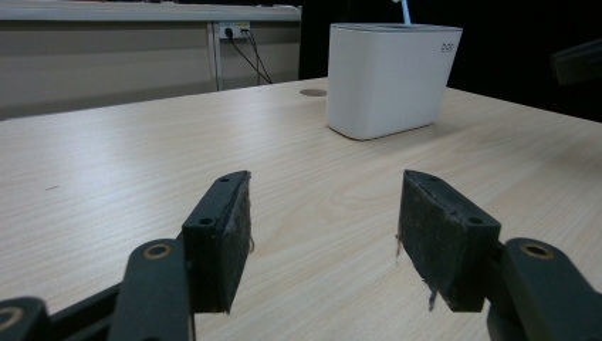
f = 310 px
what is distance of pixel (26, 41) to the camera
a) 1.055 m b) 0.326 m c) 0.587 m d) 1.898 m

a

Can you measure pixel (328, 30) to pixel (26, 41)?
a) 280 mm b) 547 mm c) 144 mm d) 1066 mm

d

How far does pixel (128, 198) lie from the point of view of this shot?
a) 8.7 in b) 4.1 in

a

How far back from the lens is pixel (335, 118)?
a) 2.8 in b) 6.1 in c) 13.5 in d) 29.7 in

c

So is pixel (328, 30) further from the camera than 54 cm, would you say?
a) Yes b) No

a

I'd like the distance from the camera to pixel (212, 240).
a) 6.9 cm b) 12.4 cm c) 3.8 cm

a

